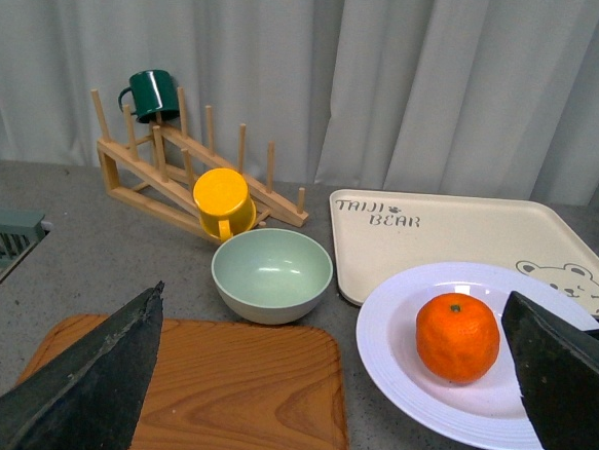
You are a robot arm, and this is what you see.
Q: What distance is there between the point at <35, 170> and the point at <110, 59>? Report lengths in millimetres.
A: 264 mm
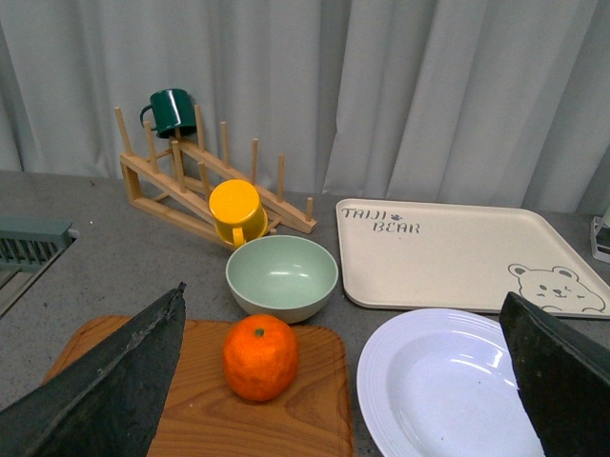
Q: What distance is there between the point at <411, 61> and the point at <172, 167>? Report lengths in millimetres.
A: 459 mm
